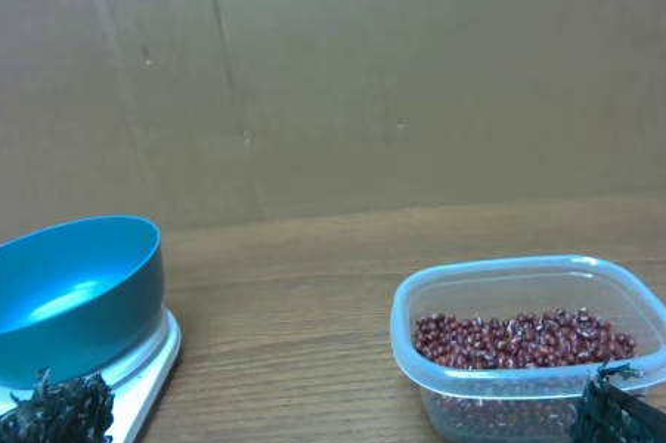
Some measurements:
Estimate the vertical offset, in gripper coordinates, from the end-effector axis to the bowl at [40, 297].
15.5 centimeters down.
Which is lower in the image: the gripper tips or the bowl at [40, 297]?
The gripper tips.
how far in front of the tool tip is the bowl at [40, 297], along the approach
27.8 centimeters.
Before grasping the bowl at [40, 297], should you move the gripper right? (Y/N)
N.
